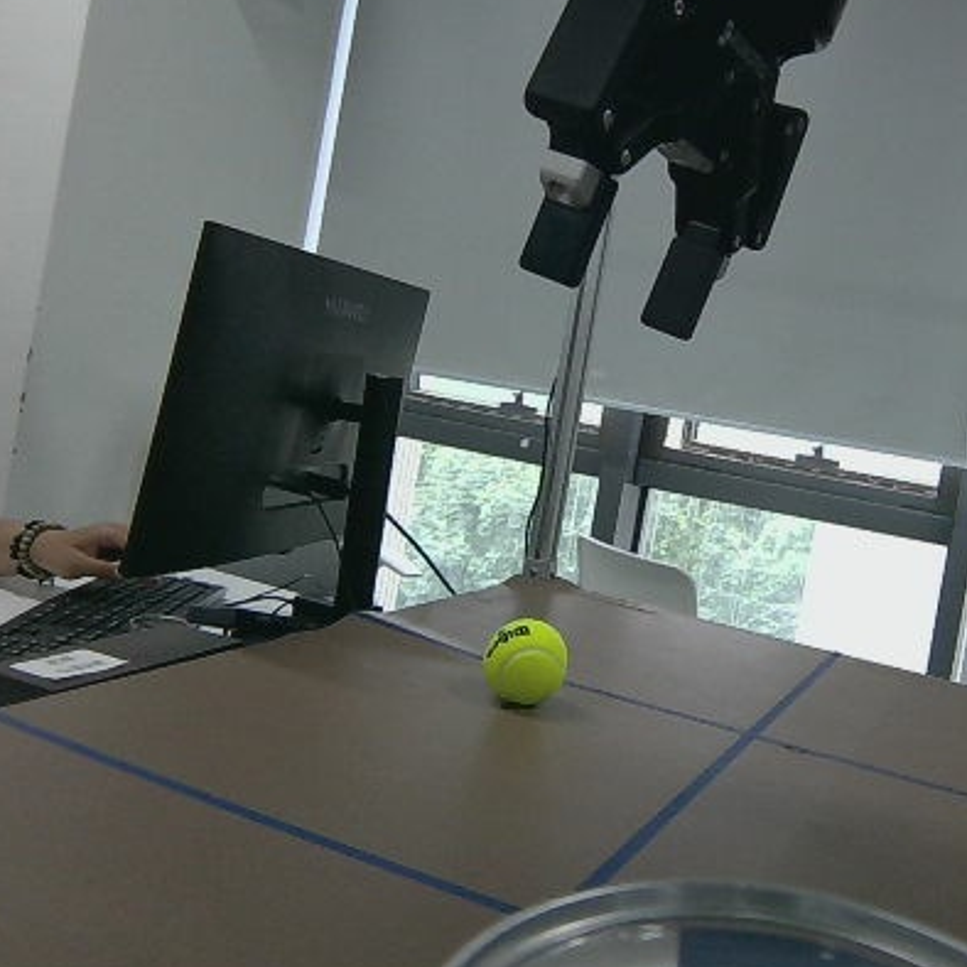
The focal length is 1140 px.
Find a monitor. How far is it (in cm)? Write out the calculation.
Position in the image: (276, 430)
Edge pixels: (252, 559), (322, 258)
Apparent span = √((322 - 252)² + (559 - 258)²) = 309 px
Physical span ≈ 31.3 cm
Depth = focal length · physical span / apparent span = 1140 · 31.3 / 309 = 115.5 cm
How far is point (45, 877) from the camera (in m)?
0.530
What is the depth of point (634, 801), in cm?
75.2
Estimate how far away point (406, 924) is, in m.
0.546
